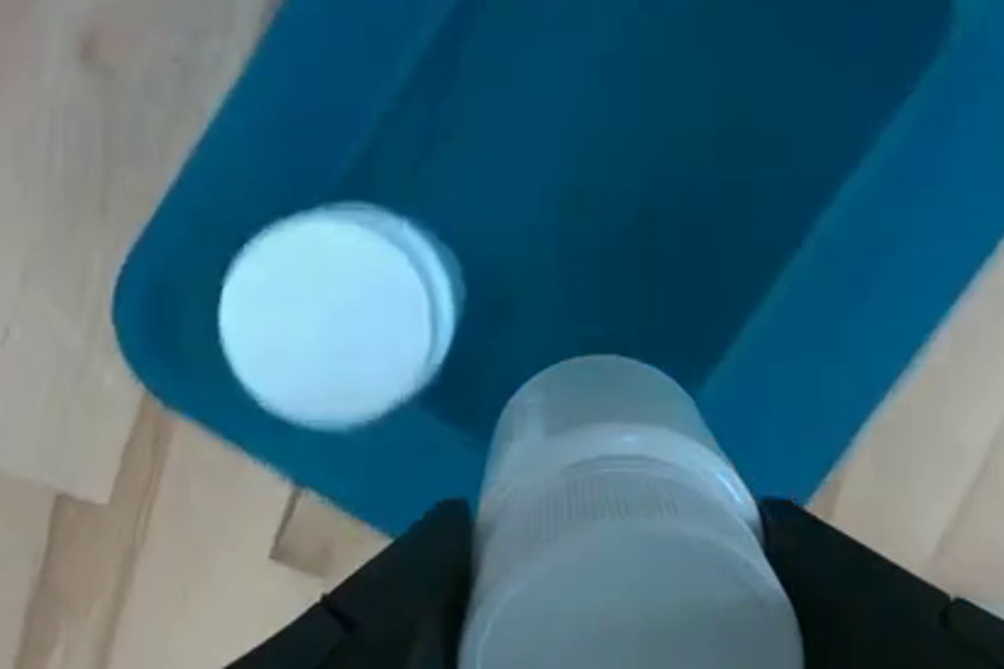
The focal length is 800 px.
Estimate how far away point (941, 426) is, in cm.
22.1
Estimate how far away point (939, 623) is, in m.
0.068
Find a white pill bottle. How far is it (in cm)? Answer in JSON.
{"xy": [619, 611], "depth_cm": 7.7}
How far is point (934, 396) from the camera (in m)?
0.219
